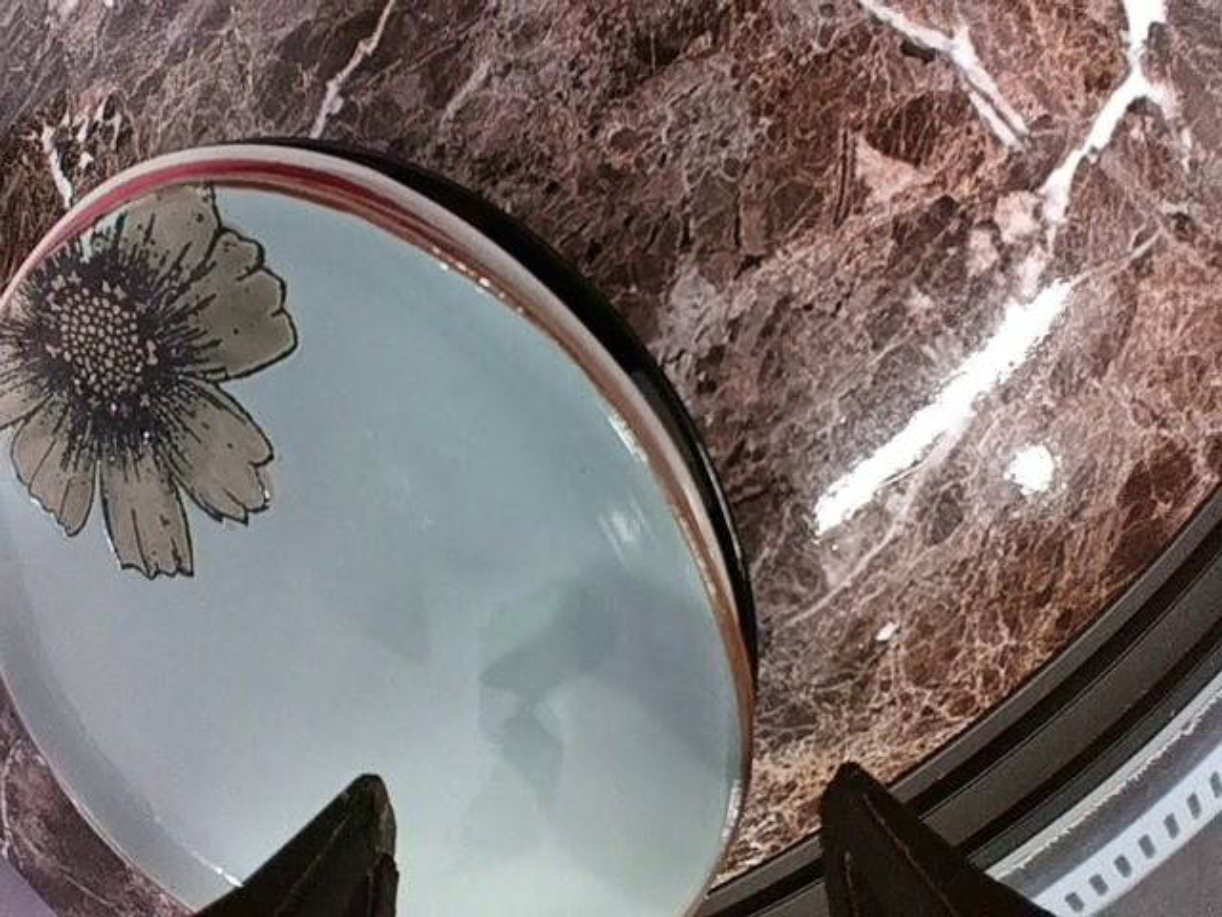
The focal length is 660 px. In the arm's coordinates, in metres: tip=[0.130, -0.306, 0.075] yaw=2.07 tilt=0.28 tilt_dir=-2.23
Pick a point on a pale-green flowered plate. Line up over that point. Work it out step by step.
Pale-green flowered plate: at (384, 535)
Spot straight below the gripper: (637, 643)
Error right in the picture ≈ -0.043 m
Error up in the picture ≈ 0.037 m
Picture right, in the arm's axes = (cos(yaw), sin(yaw)) = (cos(2.07), sin(2.07)) = (-0.479, 0.878)
Picture up, in the arm's axes = (-sin(yaw), cos(yaw)) = (-0.878, -0.479)
Move = error right × picture right + error up × picture up = -0.043 × (-0.479, 0.878) + 0.037 × (-0.878, -0.479) = (-0.012, -0.055) m
Goal = tip + move = (0.130, -0.306) + (-0.012, -0.055) = (0.118, -0.361) m
Distance to move = √((-0.012)² + (-0.055)²) = 0.056 m
Lined up already (within 0.02 m)? 0.056 ≥ 0.02, so no
